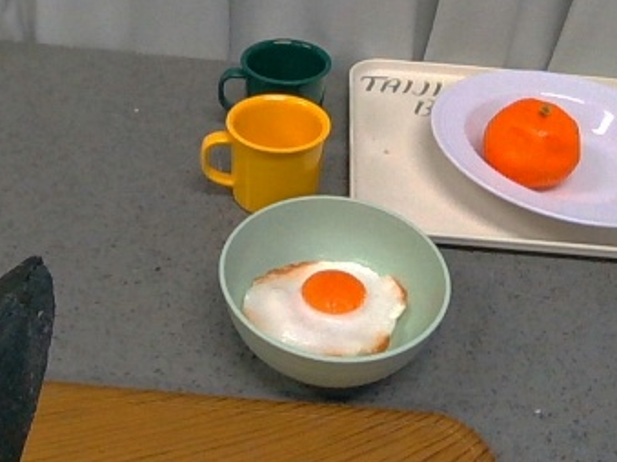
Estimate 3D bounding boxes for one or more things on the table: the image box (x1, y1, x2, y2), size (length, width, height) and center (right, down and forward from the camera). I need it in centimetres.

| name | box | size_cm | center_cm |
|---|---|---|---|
| light green bowl | [218, 196, 451, 387] | [13.4, 13.2, 5.2] | [1.5, 4.5, 45.2] |

